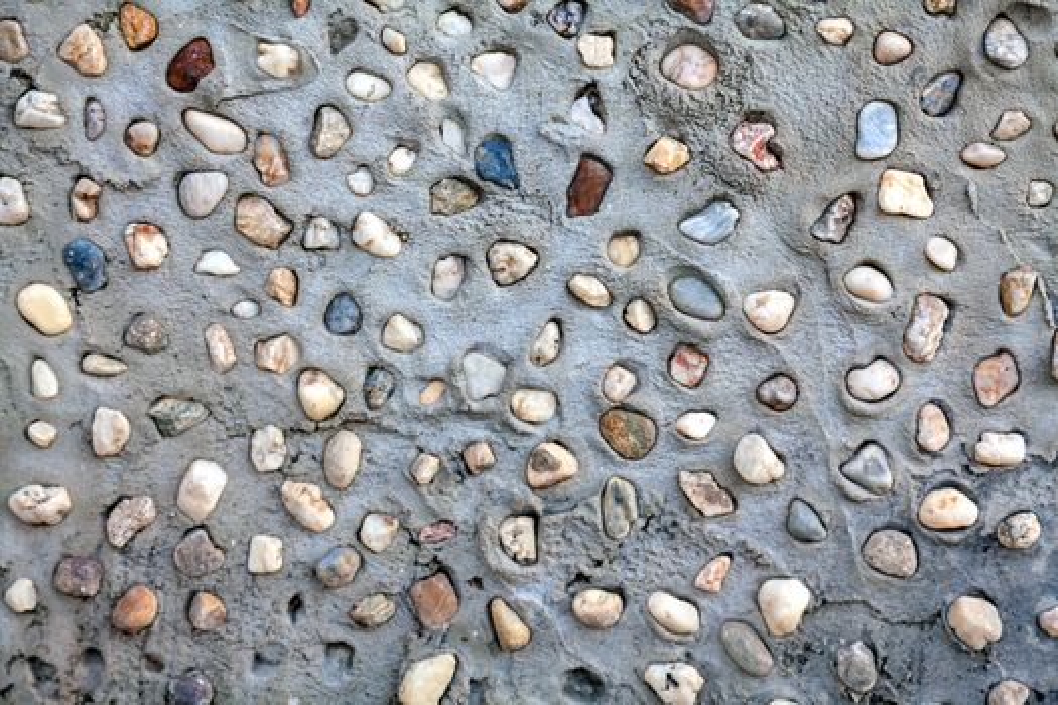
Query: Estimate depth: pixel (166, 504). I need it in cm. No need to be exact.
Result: 126 cm
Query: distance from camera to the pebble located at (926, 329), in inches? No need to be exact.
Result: 50 in
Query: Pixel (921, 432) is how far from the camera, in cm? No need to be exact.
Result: 127 cm
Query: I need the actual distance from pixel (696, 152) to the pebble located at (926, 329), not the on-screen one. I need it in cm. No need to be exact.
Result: 17 cm
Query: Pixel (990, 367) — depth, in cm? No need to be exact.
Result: 127 cm
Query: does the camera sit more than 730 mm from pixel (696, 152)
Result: yes
